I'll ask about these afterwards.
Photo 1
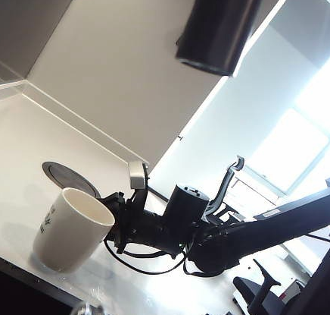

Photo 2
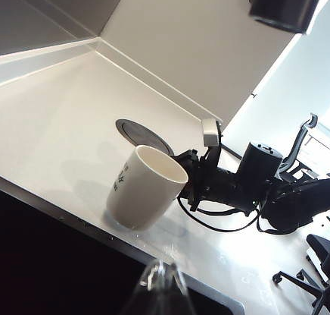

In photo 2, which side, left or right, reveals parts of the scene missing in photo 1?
left
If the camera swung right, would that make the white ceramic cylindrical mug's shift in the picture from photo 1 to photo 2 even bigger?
no
